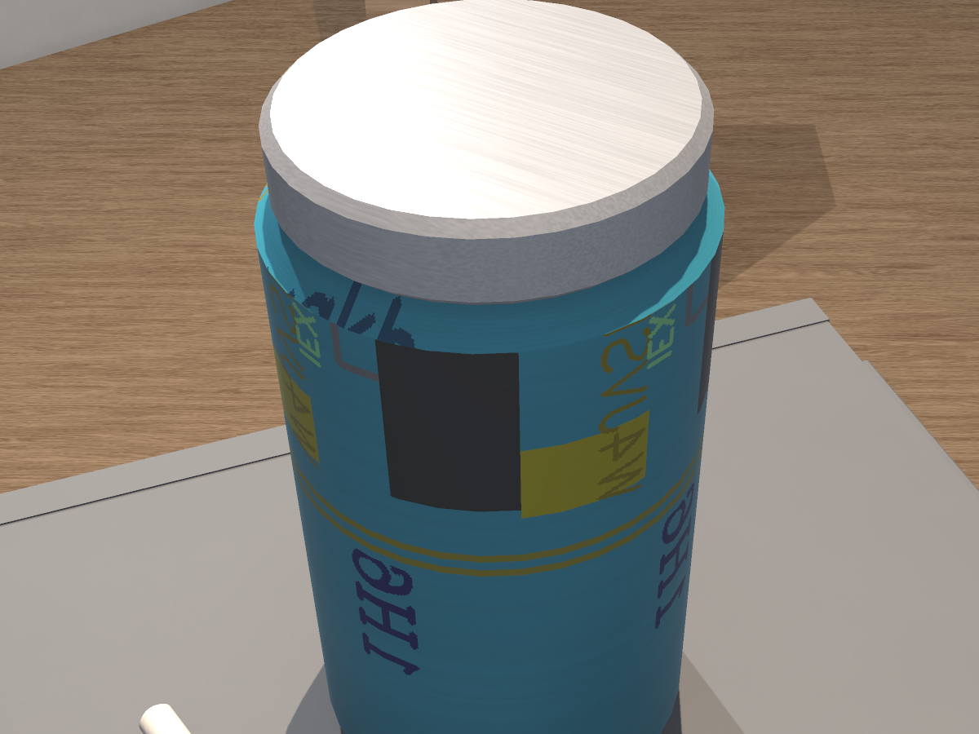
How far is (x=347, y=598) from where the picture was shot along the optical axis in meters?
0.257

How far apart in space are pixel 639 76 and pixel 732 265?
2.441 m

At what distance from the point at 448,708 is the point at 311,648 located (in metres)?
0.068

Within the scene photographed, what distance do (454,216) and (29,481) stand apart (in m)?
2.176

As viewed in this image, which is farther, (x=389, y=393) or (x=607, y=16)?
(x=607, y=16)

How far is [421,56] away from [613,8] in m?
3.300

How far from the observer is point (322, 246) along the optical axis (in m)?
0.208

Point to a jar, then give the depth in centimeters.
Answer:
(493, 360), 20.6 centimeters

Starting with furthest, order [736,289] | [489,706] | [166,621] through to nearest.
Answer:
[736,289]
[166,621]
[489,706]

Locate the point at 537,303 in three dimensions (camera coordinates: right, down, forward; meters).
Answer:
(0.007, -0.009, 0.206)

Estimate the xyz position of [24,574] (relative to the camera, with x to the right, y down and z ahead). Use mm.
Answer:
(-111, 50, 341)

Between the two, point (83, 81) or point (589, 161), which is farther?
point (83, 81)

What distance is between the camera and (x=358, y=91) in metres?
0.224

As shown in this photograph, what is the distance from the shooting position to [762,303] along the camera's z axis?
2.536 metres

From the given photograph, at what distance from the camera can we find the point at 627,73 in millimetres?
226

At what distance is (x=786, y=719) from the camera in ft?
0.998

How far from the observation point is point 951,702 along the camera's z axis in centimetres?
30.6

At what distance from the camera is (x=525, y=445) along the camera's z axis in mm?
218
